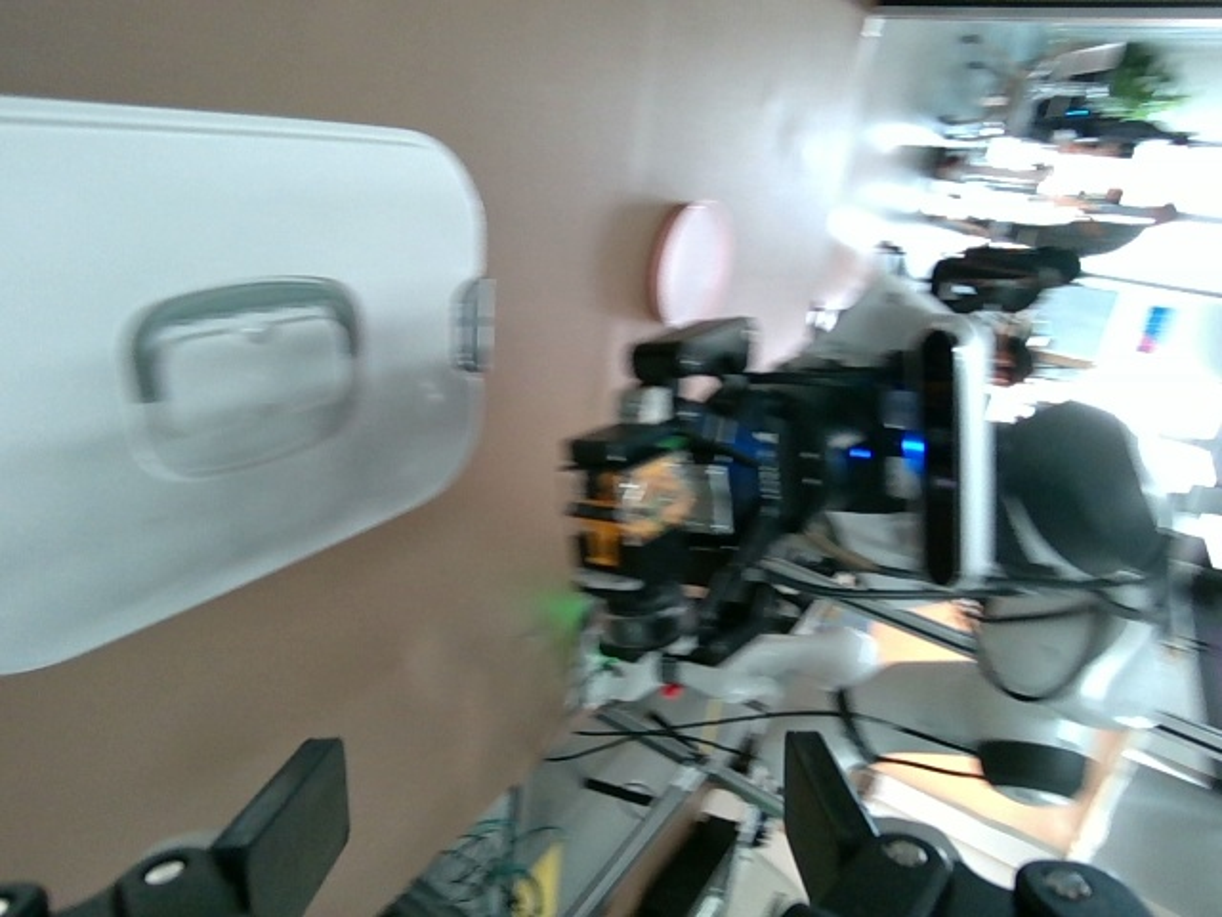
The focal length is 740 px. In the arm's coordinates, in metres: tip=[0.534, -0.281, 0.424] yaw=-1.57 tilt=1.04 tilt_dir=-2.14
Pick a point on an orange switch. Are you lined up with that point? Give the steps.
Orange switch: at (640, 499)
Spot straight below the gripper: (34, 419)
Gap right in the image: about 0.116 m
Gap up in the image: about -0.024 m
Image right, in the arm's axes = (cos(yaw), sin(yaw)) = (cos(-1.57), sin(-1.57)) = (0.001, -1.000)
Image up, in the arm's axes = (-sin(yaw), cos(yaw)) = (1.000, 0.001)
Move = gap right * image right + gap up * image up = 0.116 * (0.001, -1.000) + (-0.024) * (1.000, 0.001) = (-0.024, -0.116) m
Target = tip + move = (0.534, -0.281) + (-0.024, -0.116) = (0.510, -0.397) m
Length of the move = sqrt((-0.024)^2 + (-0.116)^2) = 0.118 m
Lined up (within 0.02 m)? 0.118 >= 0.02, so no
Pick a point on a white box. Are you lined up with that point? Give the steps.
White box: at (231, 363)
Spot straight below the gripper: (34, 419)
Gap right in the image: about 0.084 m
Gap up in the image: about -0.008 m (measured parallel to the ground, though from here the point appears above the landing spot)
Image right, in the arm's axes = (cos(yaw), sin(yaw)) = (cos(-1.57), sin(-1.57)) = (0.001, -1.000)
Image up, in the arm's axes = (-sin(yaw), cos(yaw)) = (1.000, 0.001)
Move = gap right * image right + gap up * image up = 0.084 * (0.001, -1.000) + (-0.008) * (1.000, 0.001) = (-0.008, -0.084) m
Target = tip + move = (0.534, -0.281) + (-0.008, -0.084) = (0.526, -0.365) m
Length of the move = sqrt((-0.008)^2 + (-0.084)^2) = 0.084 m
Lined up (within 0.02 m)? 0.084 >= 0.02, so no
